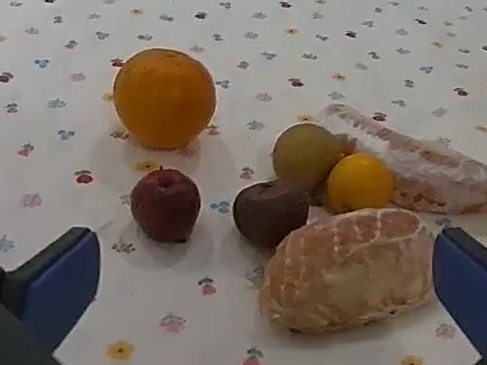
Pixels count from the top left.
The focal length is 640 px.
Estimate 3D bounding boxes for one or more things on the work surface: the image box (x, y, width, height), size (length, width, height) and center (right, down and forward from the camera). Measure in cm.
dark brown round fruit: [130, 169, 71, 74]; [2.2, 1.5, 1.9]; [-2.7, 1.0, 22.0] cm

